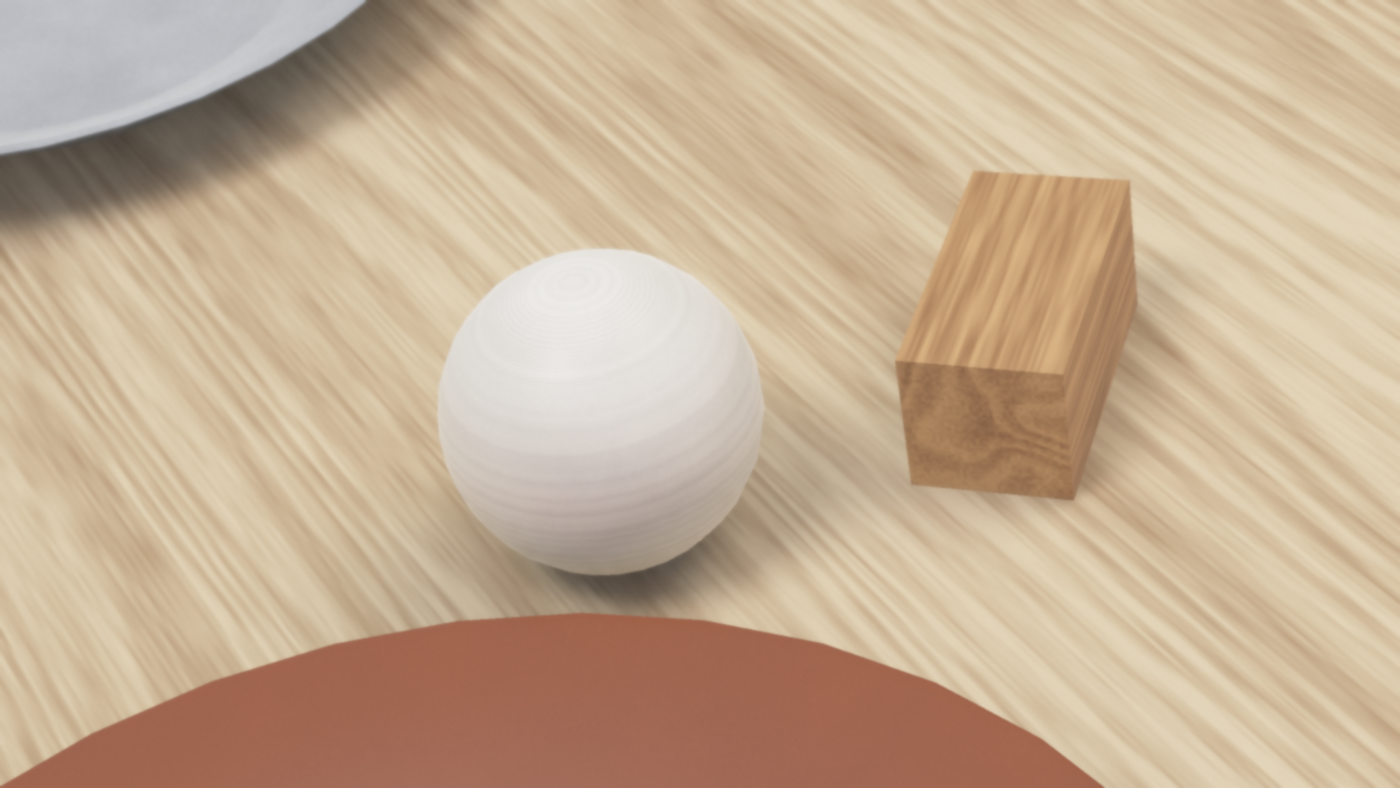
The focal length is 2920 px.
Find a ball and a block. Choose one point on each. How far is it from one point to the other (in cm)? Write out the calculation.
Ball: pixel (600, 411), depth ≈ 47.1 cm
Block: pixel (1019, 335), depth ≈ 49.8 cm
Offset in the image plane ≈ 7.2 cm
Depth offset = 49.8 − 47.1 = 2.7 cm
Distance = √(offset in the image plane² + depth offset²) = √(7.2² + 2.7²) = 7.7 cm
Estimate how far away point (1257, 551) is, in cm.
48.9
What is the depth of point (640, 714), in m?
0.461
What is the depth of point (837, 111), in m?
0.611
